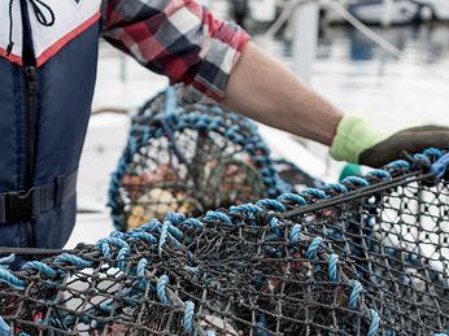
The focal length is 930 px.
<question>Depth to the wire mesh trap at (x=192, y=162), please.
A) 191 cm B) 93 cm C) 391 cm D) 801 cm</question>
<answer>A)</answer>
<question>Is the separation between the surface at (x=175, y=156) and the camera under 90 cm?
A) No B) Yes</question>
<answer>A)</answer>
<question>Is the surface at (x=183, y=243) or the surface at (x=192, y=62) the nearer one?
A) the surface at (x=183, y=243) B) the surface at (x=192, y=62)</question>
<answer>A)</answer>
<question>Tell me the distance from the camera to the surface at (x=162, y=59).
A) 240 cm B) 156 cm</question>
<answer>B)</answer>
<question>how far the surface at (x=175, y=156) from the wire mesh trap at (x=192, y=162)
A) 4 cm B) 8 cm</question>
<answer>A)</answer>
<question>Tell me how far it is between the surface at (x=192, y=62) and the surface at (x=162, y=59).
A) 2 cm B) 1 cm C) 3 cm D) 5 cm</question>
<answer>D)</answer>
